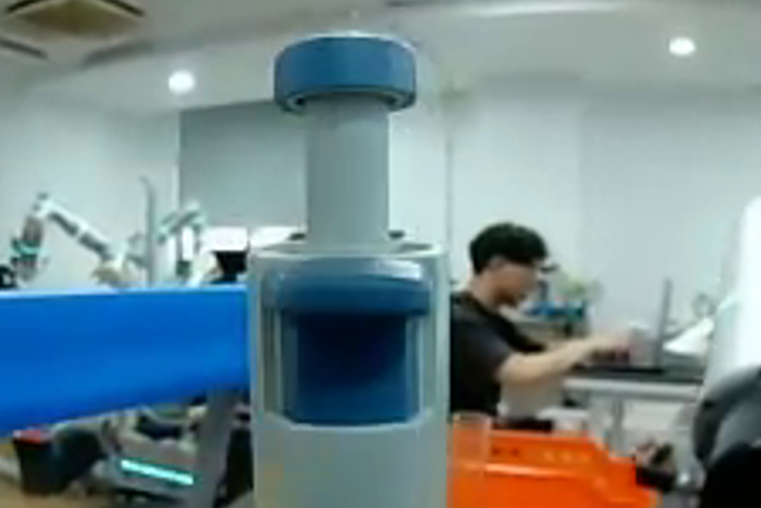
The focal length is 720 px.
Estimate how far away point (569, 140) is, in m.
5.235
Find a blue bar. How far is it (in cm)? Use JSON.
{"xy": [21, 353], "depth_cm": 32.1}
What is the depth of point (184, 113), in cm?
643.1
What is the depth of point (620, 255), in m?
5.208
